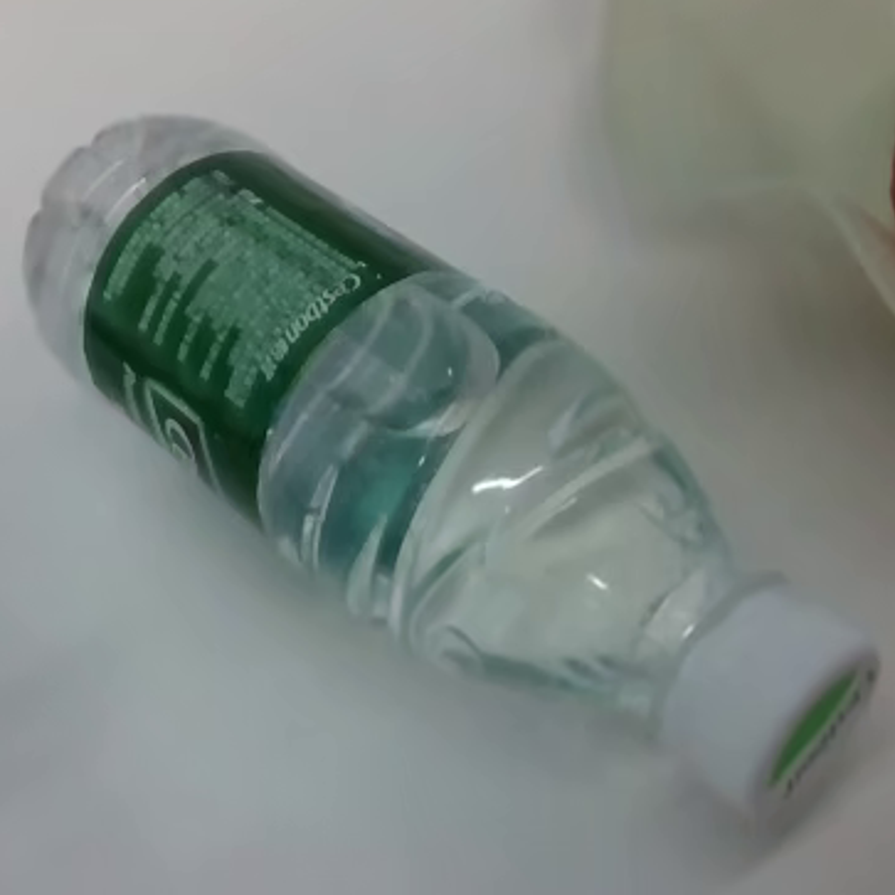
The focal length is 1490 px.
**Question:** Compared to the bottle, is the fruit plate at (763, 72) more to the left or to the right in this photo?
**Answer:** right

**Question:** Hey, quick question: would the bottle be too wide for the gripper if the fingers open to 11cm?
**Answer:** no

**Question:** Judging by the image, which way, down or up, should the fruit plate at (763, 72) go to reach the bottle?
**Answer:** down

